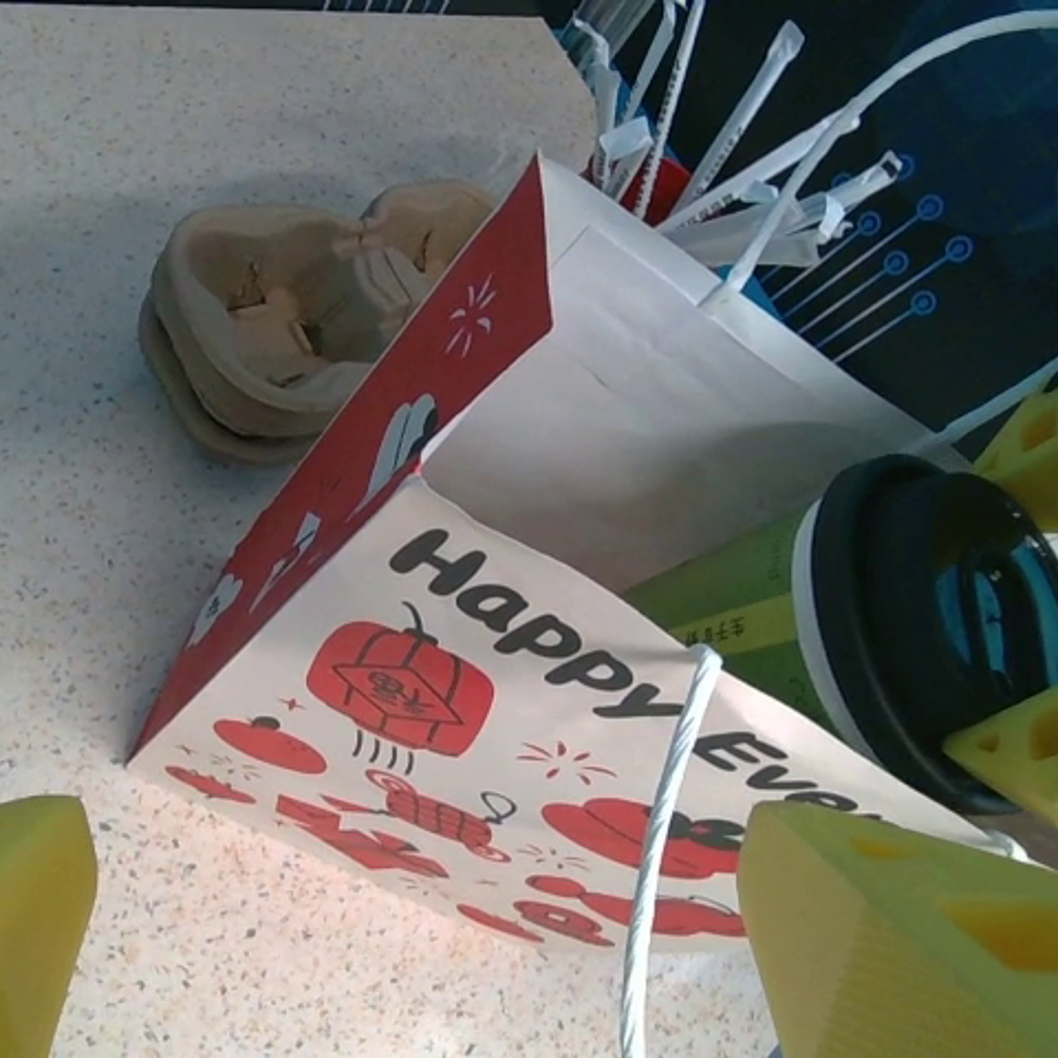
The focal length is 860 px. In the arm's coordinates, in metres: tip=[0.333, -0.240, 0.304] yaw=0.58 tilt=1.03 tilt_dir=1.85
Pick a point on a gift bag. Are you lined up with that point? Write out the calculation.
Gift bag: at (415, 688)
Spot straight below the gripper: (78, 935)
Gap right in the image ≈ 0.044 m
Gap up in the image ≈ 0.049 m
Image right, in the arm's axes = (cos(yaw), sin(yaw)) = (cos(0.58), sin(0.58)) = (0.836, 0.548)
Image up, in the arm's axes = (-sin(yaw), cos(yaw)) = (-0.548, 0.836)
Move = gap right × image right + gap up × image up = 0.044 × (0.836, 0.548) + 0.049 × (-0.548, 0.836) = (0.010, 0.065) m
Goal = tip + move = (0.333, -0.240) + (0.010, 0.065) = (0.343, -0.175) m
Distance to move = √(0.010² + 0.065²) = 0.066 m
Lined up (within 0.02 m)? 0.066 ≥ 0.02, so no
